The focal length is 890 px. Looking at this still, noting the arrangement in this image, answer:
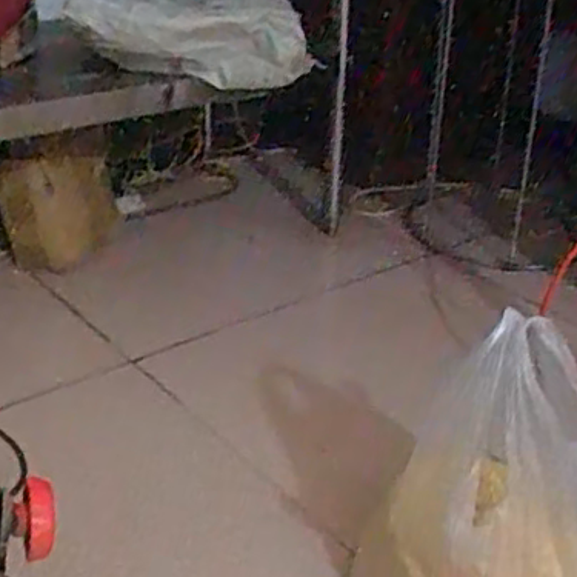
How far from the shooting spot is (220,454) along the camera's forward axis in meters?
1.097

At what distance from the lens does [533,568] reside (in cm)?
70.1

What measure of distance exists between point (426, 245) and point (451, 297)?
0.324 ft

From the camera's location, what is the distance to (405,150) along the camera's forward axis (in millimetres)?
1493

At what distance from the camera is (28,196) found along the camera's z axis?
5.174 ft

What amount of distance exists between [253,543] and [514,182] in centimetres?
74.4

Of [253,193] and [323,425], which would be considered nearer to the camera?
[323,425]

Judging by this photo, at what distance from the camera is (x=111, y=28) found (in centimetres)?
127.2

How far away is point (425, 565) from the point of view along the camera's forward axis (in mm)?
778

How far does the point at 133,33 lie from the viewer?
1.286 metres

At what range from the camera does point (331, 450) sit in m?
1.056

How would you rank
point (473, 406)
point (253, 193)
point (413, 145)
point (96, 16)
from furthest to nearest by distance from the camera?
1. point (253, 193)
2. point (413, 145)
3. point (96, 16)
4. point (473, 406)

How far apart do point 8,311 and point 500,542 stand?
1024mm

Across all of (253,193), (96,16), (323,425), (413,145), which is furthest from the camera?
(253,193)

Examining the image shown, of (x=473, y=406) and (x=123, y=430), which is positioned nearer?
(x=473, y=406)

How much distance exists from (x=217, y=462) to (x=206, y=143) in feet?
2.662

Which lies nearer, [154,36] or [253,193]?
[154,36]

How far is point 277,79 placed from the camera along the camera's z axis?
124.2cm

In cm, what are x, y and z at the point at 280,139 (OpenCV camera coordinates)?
(-1.4, -27.8, 167.4)

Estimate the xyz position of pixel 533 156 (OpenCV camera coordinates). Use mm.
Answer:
(359, -194, 1314)

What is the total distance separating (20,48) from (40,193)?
0.271 meters

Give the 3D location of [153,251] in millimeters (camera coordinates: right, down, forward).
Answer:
(-269, -73, 1772)

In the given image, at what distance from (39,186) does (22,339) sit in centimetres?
27.7
